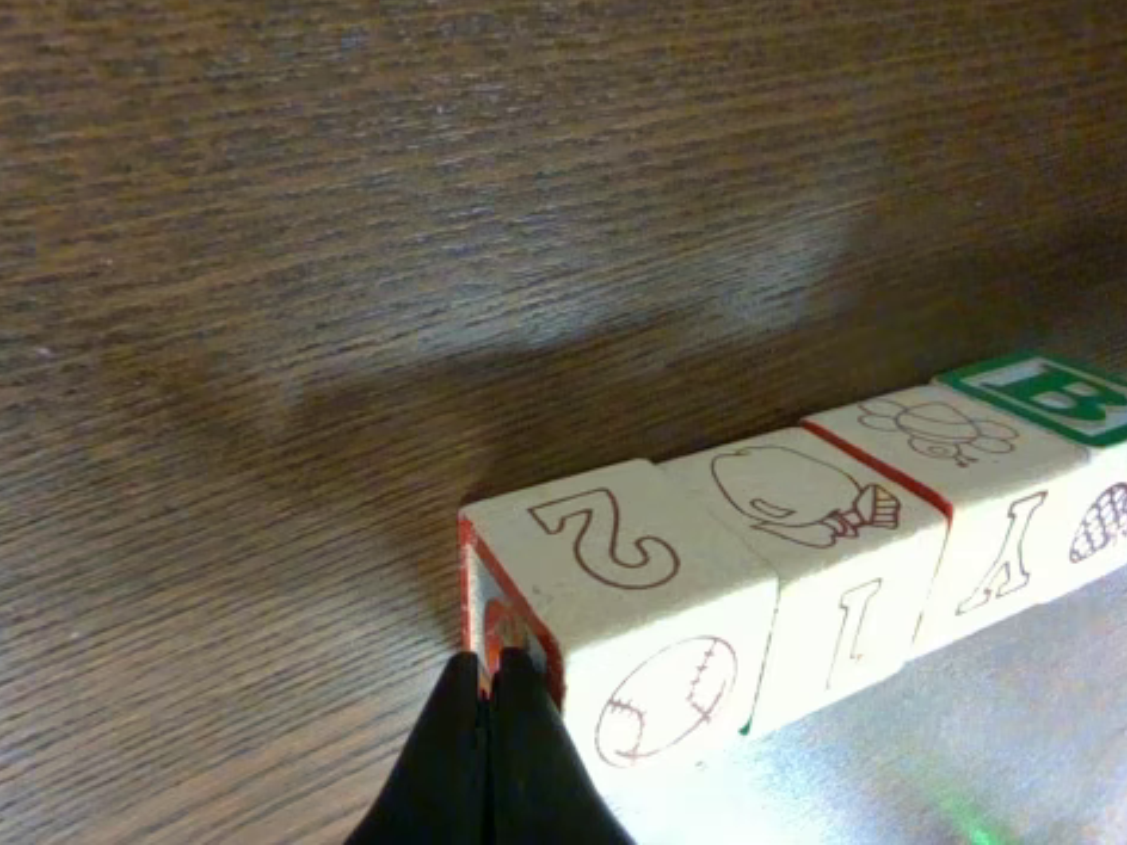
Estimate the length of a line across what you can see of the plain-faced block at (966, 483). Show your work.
Real span ≈ 3.9 cm
Endpoints: (919, 387), (1027, 606)
Apparent span = √((1027 − 919)² + (606 − 387)²) = 244 px
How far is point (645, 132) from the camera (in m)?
0.095
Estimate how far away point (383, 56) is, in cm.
7.8
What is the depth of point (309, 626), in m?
0.104
